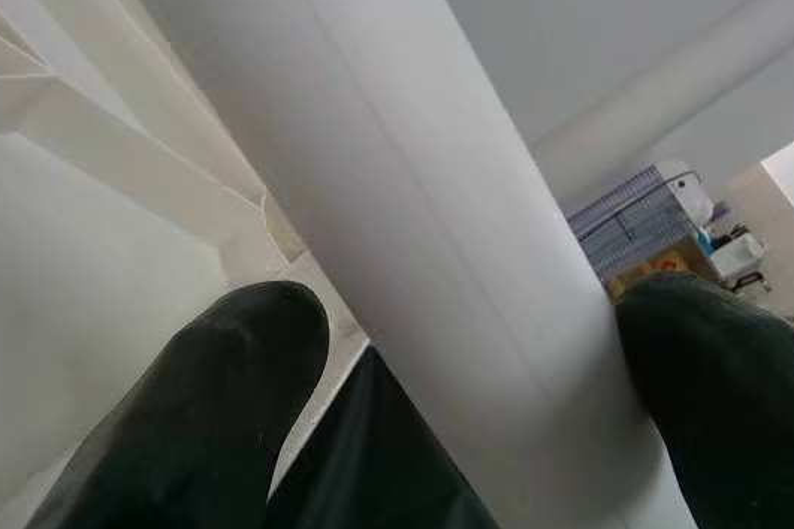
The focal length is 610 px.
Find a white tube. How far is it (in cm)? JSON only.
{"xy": [301, 9], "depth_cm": 6.8}
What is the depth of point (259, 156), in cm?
7.5
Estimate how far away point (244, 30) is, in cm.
6.9
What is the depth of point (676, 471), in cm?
8.0
